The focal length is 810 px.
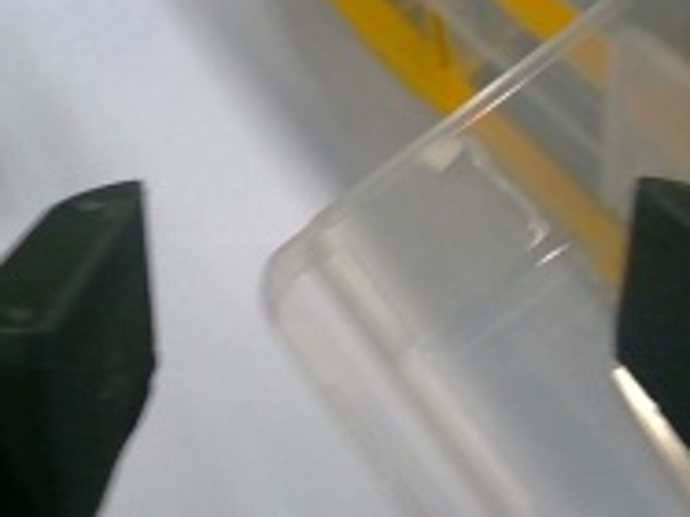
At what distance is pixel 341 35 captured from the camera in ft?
1.309

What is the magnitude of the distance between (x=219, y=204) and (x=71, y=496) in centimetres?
30.3

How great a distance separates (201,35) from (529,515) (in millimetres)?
284

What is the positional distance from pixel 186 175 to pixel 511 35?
0.186m

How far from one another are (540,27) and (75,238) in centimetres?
18.6

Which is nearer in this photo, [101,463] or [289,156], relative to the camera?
[101,463]

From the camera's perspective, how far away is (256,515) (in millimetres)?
315

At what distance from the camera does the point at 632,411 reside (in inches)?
11.82

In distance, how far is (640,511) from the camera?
286mm

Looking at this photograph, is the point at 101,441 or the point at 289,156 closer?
the point at 101,441

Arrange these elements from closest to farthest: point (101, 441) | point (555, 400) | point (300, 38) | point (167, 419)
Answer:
point (101, 441)
point (555, 400)
point (167, 419)
point (300, 38)

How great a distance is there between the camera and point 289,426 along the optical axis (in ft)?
1.072

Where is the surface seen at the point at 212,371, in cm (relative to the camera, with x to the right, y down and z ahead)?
(-5.7, 4.8, 34.3)

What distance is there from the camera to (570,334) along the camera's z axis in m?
0.316

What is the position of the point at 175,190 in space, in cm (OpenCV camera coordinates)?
(-8.2, -3.3, 38.4)

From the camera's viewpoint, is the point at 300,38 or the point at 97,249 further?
the point at 300,38

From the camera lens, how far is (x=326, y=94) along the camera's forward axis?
1.269 ft

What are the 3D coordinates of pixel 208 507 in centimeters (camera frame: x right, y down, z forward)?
(-5.5, 10.0, 32.0)

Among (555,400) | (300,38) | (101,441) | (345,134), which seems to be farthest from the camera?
(300,38)

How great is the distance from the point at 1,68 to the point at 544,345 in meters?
0.329

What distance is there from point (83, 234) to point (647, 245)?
0.068m

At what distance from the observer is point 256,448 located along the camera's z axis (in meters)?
0.326

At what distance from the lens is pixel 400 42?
1.187 feet
